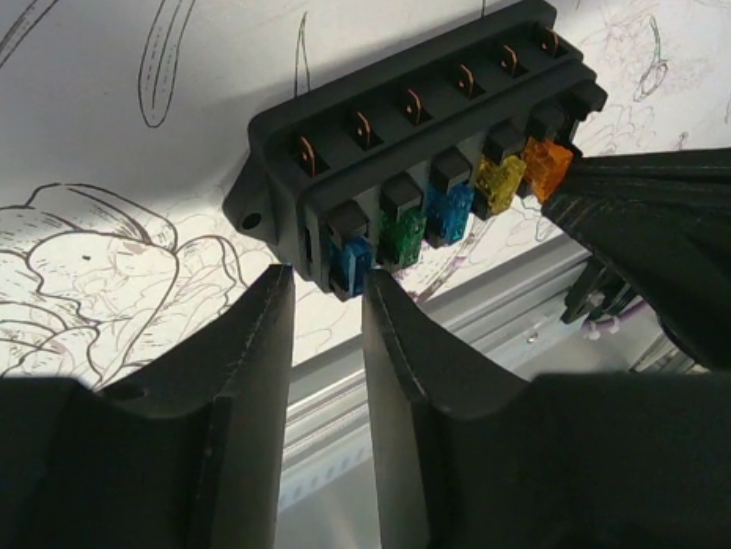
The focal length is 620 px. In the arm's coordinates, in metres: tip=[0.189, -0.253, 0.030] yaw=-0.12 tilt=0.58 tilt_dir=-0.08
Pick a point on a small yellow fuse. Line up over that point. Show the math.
Small yellow fuse: pixel (499, 181)
Where the gripper would land: (294, 263)
Gap right in the image ≈ 0.055 m
Gap up in the image ≈ 0.008 m
Image right, in the arm's axes = (cos(yaw), sin(yaw)) = (cos(-0.12), sin(-0.12)) = (0.993, -0.120)
Image up, in the arm's axes = (-sin(yaw), cos(yaw)) = (0.120, 0.993)
Move = gap right * image right + gap up * image up = 0.055 * (0.993, -0.120) + 0.008 * (0.120, 0.993) = (0.056, 0.001) m
Goal = tip + move = (0.189, -0.253) + (0.056, 0.001) = (0.245, -0.252) m
Distance to move = sqrt(0.056^2 + 0.001^2) = 0.056 m
Lined up before the move (within 0.02 m)? 0.056 >= 0.02, so no
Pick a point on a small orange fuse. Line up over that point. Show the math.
Small orange fuse: pixel (547, 161)
Where the gripper would land: (294, 263)
Gap right in the image ≈ 0.068 m
Gap up in the image ≈ 0.010 m
Image right, in the arm's axes = (cos(yaw), sin(yaw)) = (cos(-0.12), sin(-0.12)) = (0.993, -0.120)
Image up, in the arm's axes = (-sin(yaw), cos(yaw)) = (0.120, 0.993)
Move = gap right * image right + gap up * image up = 0.068 * (0.993, -0.120) + 0.010 * (0.120, 0.993) = (0.069, 0.002) m
Goal = tip + move = (0.189, -0.253) + (0.069, 0.002) = (0.258, -0.251) m
Distance to move = sqrt(0.069^2 + 0.002^2) = 0.069 m
Lined up before the move (within 0.02 m)? 0.069 >= 0.02, so no
